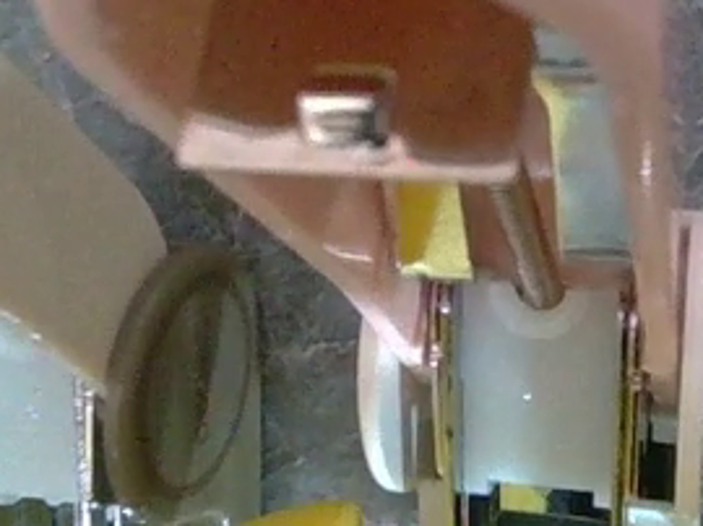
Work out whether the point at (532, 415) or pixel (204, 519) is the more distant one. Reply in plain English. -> Pixel (204, 519) is more distant.
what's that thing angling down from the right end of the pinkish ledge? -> a shiny brownish rod
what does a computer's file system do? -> it organizes how files are stored and found on a drive.
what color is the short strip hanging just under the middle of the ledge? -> it's yellow.
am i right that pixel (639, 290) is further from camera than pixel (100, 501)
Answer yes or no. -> no
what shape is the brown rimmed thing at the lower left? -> it looks like an upright oval with a thick rim.
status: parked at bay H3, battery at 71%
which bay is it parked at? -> it's parked at bay H3.
